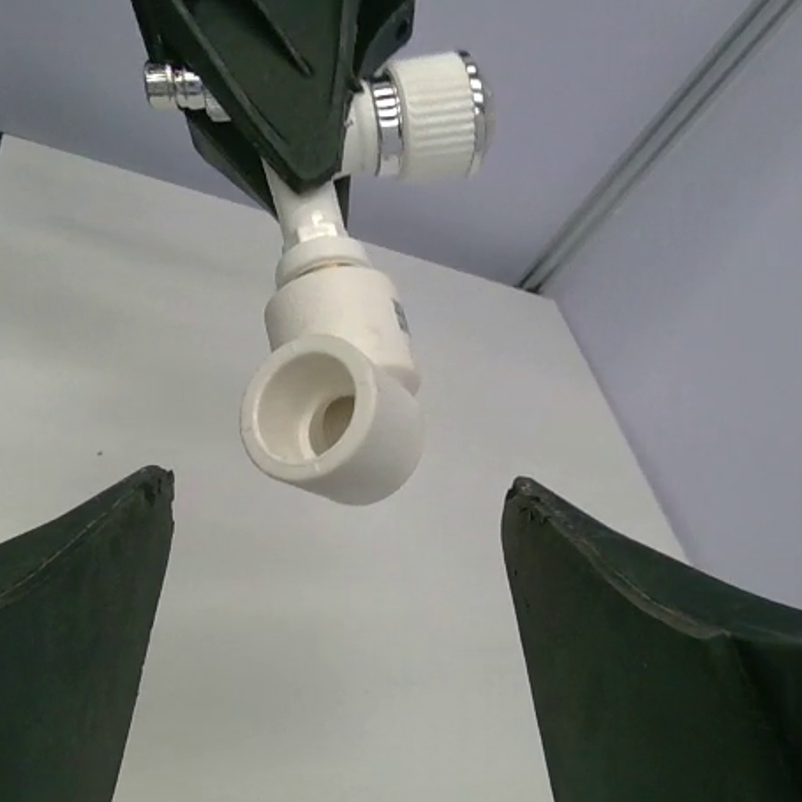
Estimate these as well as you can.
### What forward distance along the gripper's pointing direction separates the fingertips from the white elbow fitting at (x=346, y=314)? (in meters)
Something like 0.046 meters.

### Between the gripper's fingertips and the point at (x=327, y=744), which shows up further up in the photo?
The gripper's fingertips are further up in the photo.

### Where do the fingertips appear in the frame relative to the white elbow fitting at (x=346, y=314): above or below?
The fingertips appear below the white elbow fitting at (x=346, y=314) in the frame.

